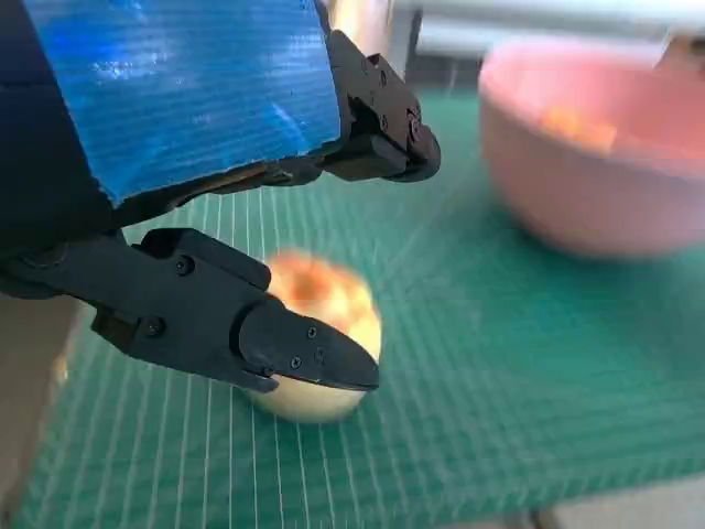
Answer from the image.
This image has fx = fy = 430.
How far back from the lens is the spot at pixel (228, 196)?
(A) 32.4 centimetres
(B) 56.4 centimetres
(A)
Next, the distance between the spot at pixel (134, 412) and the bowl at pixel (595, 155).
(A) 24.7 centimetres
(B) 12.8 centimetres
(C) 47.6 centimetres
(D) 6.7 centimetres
(A)
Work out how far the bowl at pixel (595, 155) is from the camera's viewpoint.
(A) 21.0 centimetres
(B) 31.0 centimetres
(A)
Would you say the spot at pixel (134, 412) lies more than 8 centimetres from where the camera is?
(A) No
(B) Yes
(B)
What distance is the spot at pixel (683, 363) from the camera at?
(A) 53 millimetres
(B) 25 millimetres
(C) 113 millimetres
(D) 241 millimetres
(D)
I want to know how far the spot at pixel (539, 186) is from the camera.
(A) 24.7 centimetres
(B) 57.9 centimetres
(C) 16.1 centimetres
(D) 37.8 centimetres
(A)
